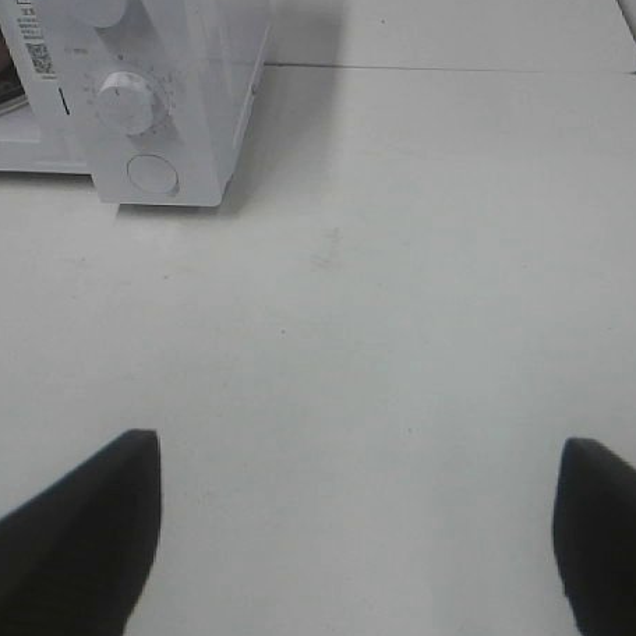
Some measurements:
Measured from the fingertips, the white microwave near (129, 89) is 0.391m away.
Laterally, the round button near (152, 175) lies away from the gripper tips by 0.146m left.
The camera is separated from the round button near (152, 175) by 0.508m.
